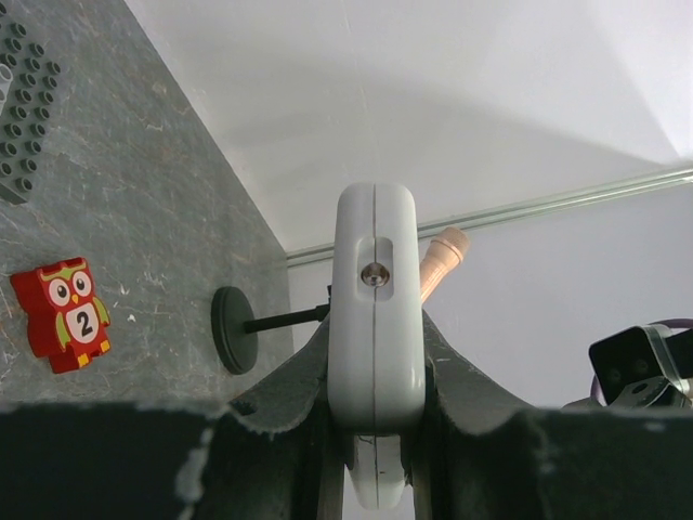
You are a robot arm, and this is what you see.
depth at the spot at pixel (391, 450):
87 millimeters.
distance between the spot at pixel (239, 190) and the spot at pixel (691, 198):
932 millimeters.
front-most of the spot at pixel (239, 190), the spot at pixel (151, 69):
The spot at pixel (151, 69).
